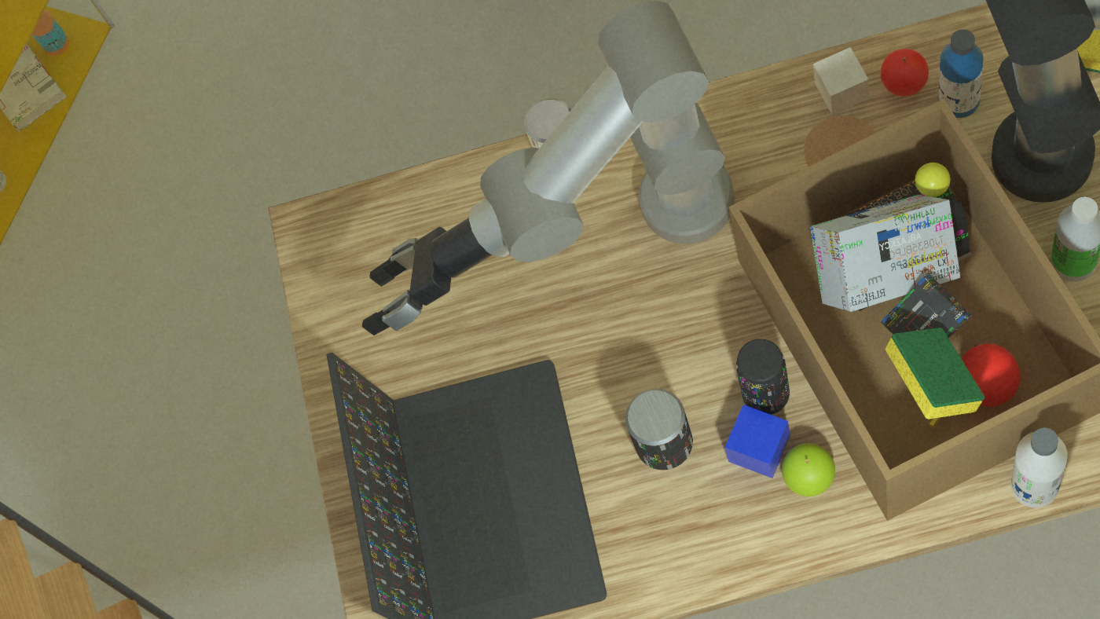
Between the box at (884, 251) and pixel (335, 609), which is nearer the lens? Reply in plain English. Between pixel (335, 609) and the box at (884, 251), the one closer to the camera is the box at (884, 251).
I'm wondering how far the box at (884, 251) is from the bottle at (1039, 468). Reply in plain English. The direct distance between the bottle at (1039, 468) and the box at (884, 251) works out to 1.0 feet.
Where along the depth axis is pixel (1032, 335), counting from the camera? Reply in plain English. From where the picture was taken, pixel (1032, 335) is about 8.1 feet away.
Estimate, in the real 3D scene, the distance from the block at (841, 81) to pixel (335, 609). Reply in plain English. Measured in 3D, the distance from the block at (841, 81) to pixel (335, 609) is 4.6 feet.
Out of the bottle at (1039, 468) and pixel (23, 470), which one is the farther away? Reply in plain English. Of the two, the bottle at (1039, 468) and pixel (23, 470), the farther is pixel (23, 470).
